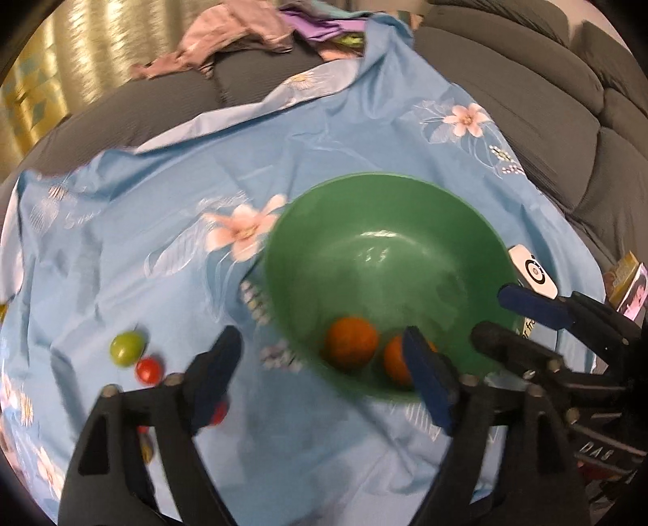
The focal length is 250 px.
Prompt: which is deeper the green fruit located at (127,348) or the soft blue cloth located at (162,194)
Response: The soft blue cloth

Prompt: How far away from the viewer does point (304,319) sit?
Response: Approximately 21.1 centimeters

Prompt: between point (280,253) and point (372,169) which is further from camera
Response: Point (372,169)

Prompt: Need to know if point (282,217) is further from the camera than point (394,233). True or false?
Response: False

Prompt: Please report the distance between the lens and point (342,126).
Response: Approximately 45.1 centimeters

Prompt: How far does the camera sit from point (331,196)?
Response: Approximately 22.7 centimeters

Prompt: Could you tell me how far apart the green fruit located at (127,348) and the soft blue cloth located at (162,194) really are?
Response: Approximately 26.4 centimeters

